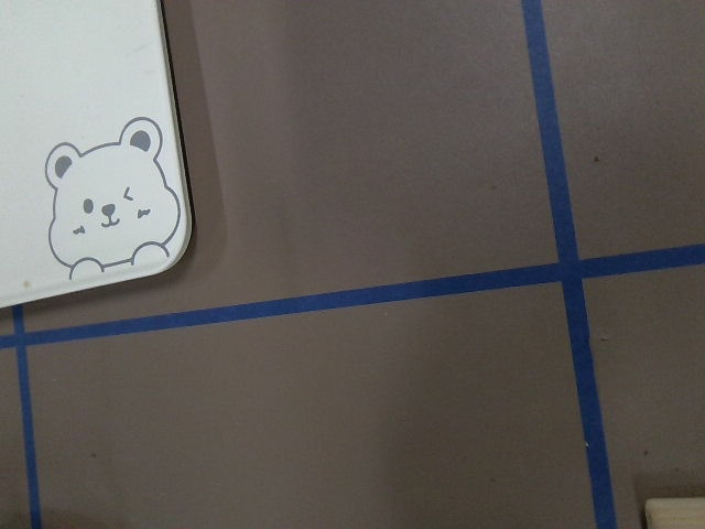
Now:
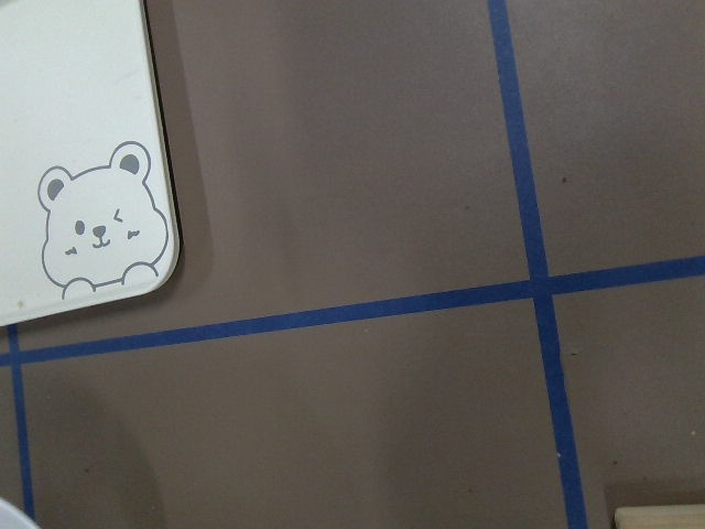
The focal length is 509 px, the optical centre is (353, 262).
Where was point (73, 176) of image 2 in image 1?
[81, 153]
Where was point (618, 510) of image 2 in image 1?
[649, 502]
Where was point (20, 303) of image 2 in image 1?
[26, 283]
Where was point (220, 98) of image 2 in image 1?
[236, 73]
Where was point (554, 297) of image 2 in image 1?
[584, 280]
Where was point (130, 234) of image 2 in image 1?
[140, 213]
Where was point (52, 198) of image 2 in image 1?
[59, 176]
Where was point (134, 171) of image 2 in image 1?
[145, 148]
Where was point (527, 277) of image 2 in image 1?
[555, 259]
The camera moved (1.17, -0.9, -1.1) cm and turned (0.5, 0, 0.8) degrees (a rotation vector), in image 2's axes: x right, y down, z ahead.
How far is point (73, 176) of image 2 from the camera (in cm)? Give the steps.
Match in image 1: (81, 153)
Lens distortion: small
With the camera's turn undone = (81, 153) rotated by (-0.5, 0, -0.8) degrees = (80, 161)
Shift in y = 161 - 176 = -15 px
Pixels from centre = 161 - 262 = -101 px
Depth = (focal length * move down - pixels from centre * move ahead) / shift = (509 * (-0.9) - (-101) * (-1.1)) / (-15) = (-458.1 - 111.1) / (-15) = -569.2 / (-15) = 37.9 cm
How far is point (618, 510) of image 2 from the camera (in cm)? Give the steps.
Match in image 1: (649, 502)
Lens distortion: small
With the camera's turn undone = (649, 502) rotated by (-0.5, 0, -0.8) degrees = (654, 503)
Shift in x = 654 - 618 = 36 px
Pixels from centre = 654 - 353 = 301 px
Depth = (focal length * move right - pixels from centre * move ahead) / shift = (509 * 1.17 - 301 * (-1.1)) / 36 = (595.53 - (-331.1)) / 36 = 926.63 / 36 = 25.7 cm
